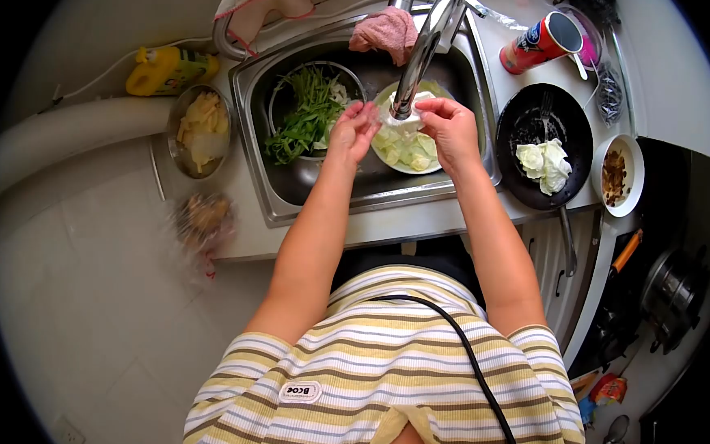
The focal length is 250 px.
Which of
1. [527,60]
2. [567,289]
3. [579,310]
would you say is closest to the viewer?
[527,60]

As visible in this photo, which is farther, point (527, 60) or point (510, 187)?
point (510, 187)

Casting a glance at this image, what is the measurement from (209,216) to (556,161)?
2.632 ft

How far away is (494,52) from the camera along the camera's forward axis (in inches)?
14.35

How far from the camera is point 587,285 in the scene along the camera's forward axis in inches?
19.51

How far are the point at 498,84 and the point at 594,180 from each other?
32.0cm

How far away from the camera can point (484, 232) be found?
30.3 cm

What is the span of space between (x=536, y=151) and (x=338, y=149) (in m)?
0.400

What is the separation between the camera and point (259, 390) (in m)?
0.158

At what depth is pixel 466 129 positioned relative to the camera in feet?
0.964

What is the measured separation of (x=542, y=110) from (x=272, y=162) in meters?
0.653

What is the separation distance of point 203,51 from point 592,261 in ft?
3.901

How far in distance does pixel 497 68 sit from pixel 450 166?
0.961ft

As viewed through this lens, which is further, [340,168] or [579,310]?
[579,310]

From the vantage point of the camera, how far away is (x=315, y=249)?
1.159 feet

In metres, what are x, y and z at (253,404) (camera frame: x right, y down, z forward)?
(-0.083, 0.143, 0.146)

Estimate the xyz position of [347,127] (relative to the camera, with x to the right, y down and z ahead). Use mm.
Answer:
(-14, -169, 425)

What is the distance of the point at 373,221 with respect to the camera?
547 mm

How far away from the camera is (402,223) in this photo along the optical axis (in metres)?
0.538

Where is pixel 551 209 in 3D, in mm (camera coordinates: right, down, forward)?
(438, -31, 428)

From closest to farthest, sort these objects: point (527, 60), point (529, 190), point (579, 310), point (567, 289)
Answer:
point (527, 60) → point (529, 190) → point (579, 310) → point (567, 289)

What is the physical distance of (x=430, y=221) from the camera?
1.738 ft
